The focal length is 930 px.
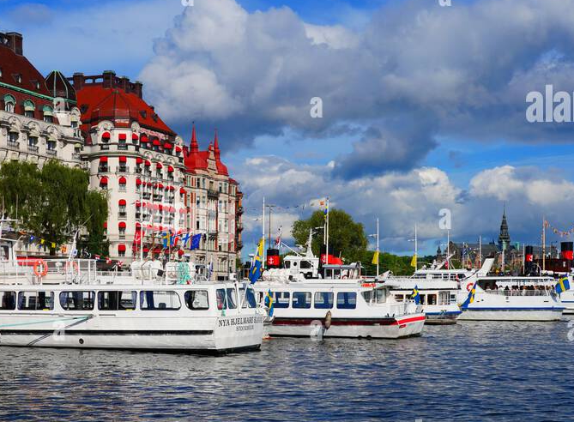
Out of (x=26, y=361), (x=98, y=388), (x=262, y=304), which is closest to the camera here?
(x=98, y=388)

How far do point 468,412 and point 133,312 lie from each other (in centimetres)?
2377

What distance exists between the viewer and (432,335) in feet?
257

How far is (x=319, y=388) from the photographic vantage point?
3834 cm

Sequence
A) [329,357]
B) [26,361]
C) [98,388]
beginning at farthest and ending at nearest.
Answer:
[329,357] > [26,361] > [98,388]

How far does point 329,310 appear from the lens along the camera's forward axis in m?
69.7

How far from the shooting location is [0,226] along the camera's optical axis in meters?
60.2

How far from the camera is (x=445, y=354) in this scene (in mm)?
57886

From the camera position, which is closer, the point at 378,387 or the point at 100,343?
the point at 378,387

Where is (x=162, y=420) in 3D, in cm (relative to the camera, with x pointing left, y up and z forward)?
(385, -652, 2853)

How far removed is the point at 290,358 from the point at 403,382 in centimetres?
1127

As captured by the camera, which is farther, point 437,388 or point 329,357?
point 329,357

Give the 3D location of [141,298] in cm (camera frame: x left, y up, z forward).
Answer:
(813, -494, 5187)

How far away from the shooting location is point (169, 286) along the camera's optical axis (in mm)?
51172

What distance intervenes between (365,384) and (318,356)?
44.2 feet

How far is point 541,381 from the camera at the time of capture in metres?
43.5

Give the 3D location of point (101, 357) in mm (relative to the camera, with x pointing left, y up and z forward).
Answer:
(9765, -7725, 48406)

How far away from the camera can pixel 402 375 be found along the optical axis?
148 feet

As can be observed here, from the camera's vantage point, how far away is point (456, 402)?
3528 centimetres

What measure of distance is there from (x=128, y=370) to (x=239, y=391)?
790cm

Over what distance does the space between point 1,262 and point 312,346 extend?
20.8m

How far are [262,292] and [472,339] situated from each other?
56.7ft
